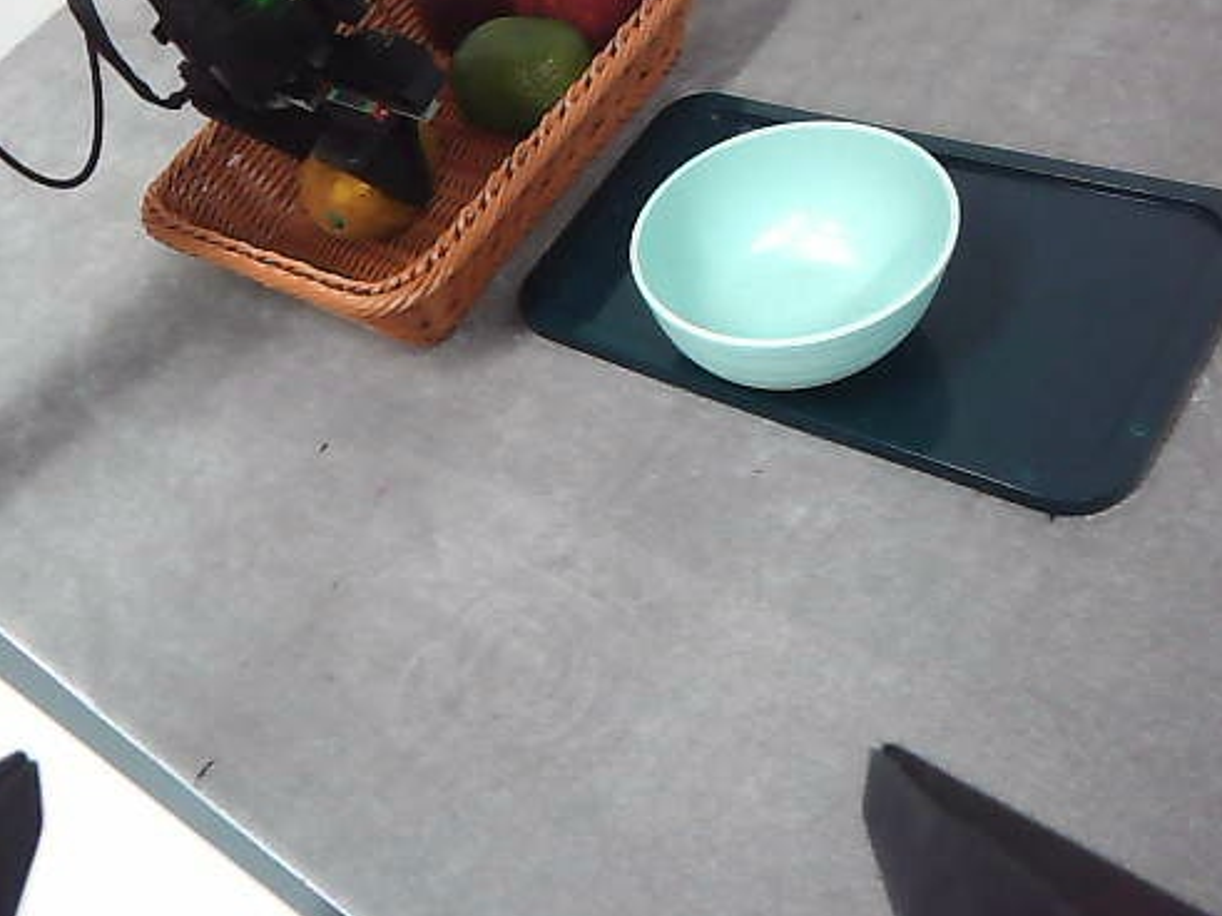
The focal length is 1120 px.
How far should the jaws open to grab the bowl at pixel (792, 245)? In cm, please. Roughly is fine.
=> Approx. 12 cm
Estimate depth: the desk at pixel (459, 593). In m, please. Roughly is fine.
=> Approx. 0.46 m
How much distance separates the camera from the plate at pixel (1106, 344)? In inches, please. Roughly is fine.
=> Approx. 17 in
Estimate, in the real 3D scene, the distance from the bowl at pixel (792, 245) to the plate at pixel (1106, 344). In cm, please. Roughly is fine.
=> Approx. 13 cm
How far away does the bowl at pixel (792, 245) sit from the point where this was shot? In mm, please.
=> Approx. 486 mm
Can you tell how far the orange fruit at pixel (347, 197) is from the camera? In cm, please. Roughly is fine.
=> Approx. 54 cm
